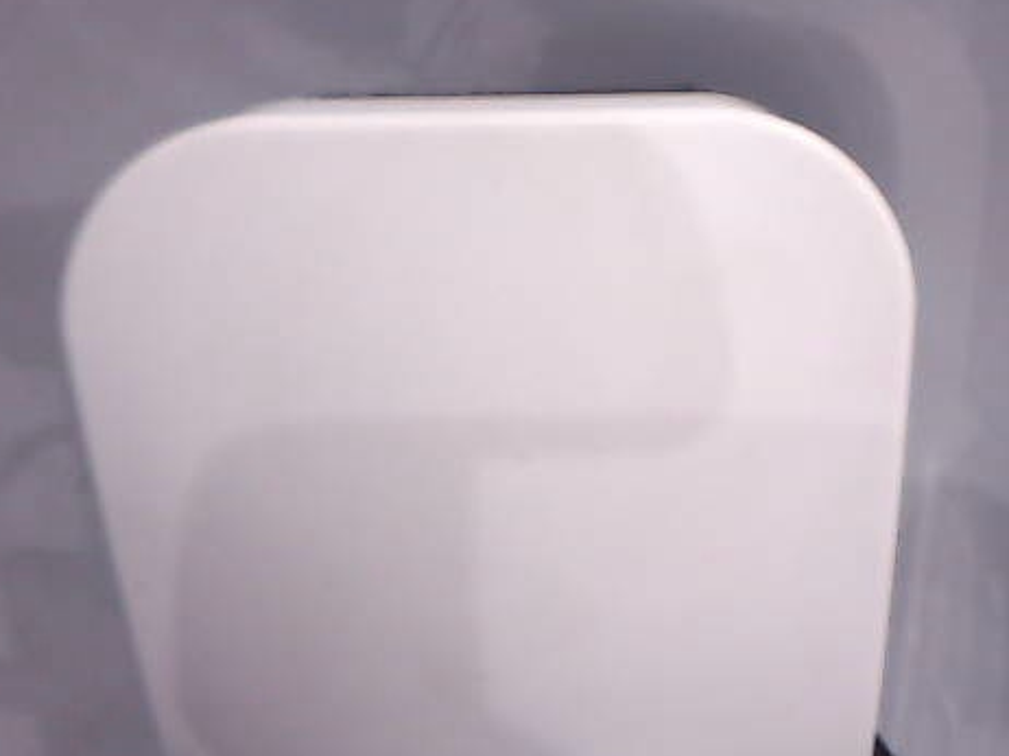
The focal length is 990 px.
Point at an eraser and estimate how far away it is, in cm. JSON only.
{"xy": [501, 501], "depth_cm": 7.6}
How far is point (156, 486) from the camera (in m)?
0.074
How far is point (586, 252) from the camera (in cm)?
7.1
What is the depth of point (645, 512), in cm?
7.8
